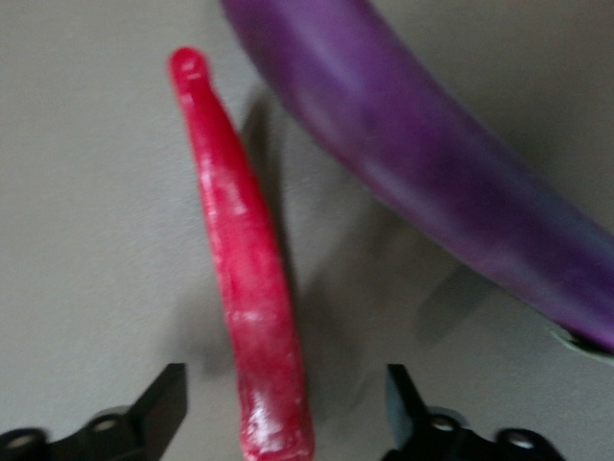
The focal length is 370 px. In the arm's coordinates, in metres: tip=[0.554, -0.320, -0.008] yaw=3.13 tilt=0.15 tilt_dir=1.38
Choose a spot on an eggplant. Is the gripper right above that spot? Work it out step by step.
Eggplant: at (432, 163)
Where the gripper would land: (286, 375)
Gap right in the image ≈ 0.049 m
Gap up in the image ≈ 0.094 m
Image right, in the arm's axes = (cos(yaw), sin(yaw)) = (cos(3.13), sin(3.13)) = (-1.000, 0.012)
Image up, in the arm's axes = (-sin(yaw), cos(yaw)) = (-0.012, -1.000)
Move = gap right × image right + gap up × image up = 0.049 × (-1.000, 0.012) + 0.094 × (-0.012, -1.000) = (-0.050, -0.093) m
Target = tip + move = (0.554, -0.320) + (-0.050, -0.093) = (0.504, -0.413) m
Length of the move = √((-0.050)² + (-0.093)²) = 0.106 m
Lined up (within 0.02 m)? 0.106 ≥ 0.02, so no
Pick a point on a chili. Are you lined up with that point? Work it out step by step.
Chili: at (246, 260)
Where the gripper would land: (286, 375)
Gap right in the image ≈ -0.010 m
Gap up in the image ≈ 0.061 m
Image right, in the arm's axes = (cos(yaw), sin(yaw)) = (cos(3.13), sin(3.13)) = (-1.000, 0.012)
Image up, in the arm's axes = (-sin(yaw), cos(yaw)) = (-0.012, -1.000)
Move = gap right × image right + gap up × image up = -0.010 × (-1.000, 0.012) + 0.061 × (-0.012, -1.000) = (0.009, -0.061) m
Target = tip + move = (0.554, -0.320) + (0.009, -0.061) = (0.563, -0.381) m
Length of the move = √(0.009² + (-0.061)²) = 0.062 m
Lined up (within 0.02 m)? 0.062 ≥ 0.02, so no
